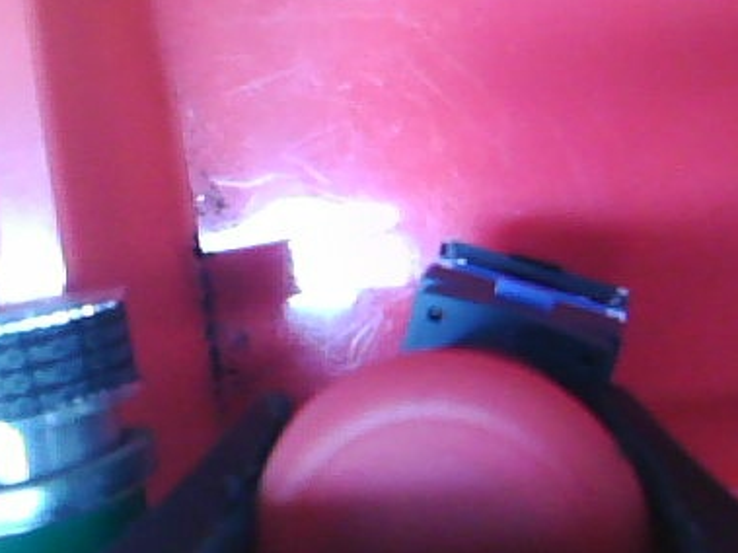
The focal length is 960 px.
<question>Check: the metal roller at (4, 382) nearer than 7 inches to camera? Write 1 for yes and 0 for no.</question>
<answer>1</answer>
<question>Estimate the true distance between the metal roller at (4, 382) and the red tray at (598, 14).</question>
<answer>4.6 inches</answer>
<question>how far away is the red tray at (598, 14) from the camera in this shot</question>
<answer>6.8 inches</answer>
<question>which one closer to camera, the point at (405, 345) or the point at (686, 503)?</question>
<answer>the point at (686, 503)</answer>
